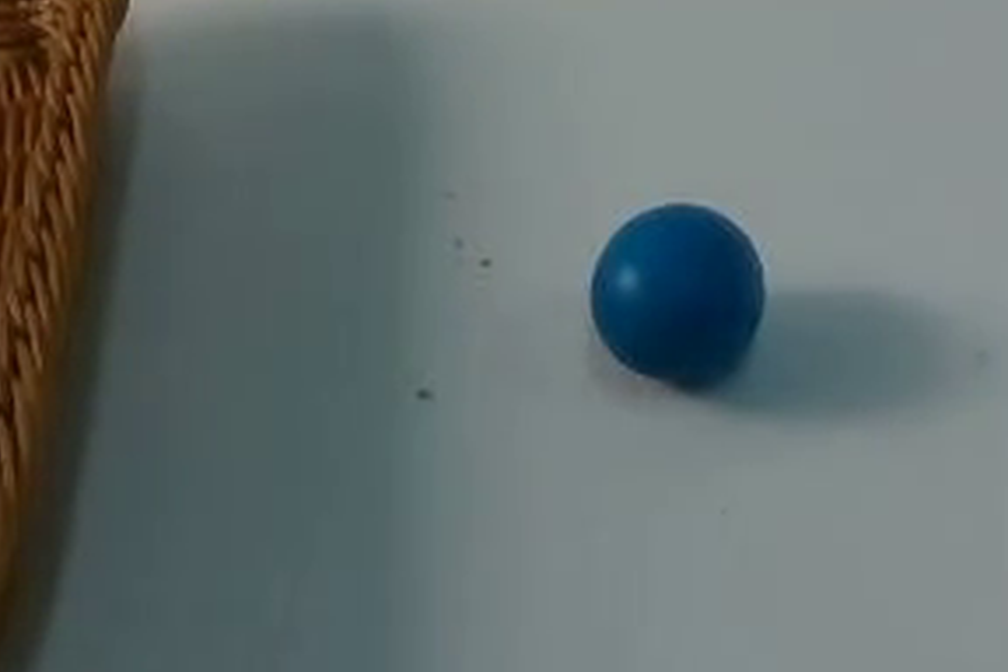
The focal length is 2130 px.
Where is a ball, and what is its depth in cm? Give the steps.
Position in the image: (677, 292)
Edge pixels: (650, 375), (706, 209)
Size in the image = sqrt((706 - 650)^2 + (375 - 209)^2) = 175 px
True size: about 4.2 cm
Depth = focal length * true size / size in the image = 2130 * 4.2 / 175 = 51.1 cm
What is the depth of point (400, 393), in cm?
55.2
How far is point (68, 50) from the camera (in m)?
0.578
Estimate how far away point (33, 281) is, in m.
0.529
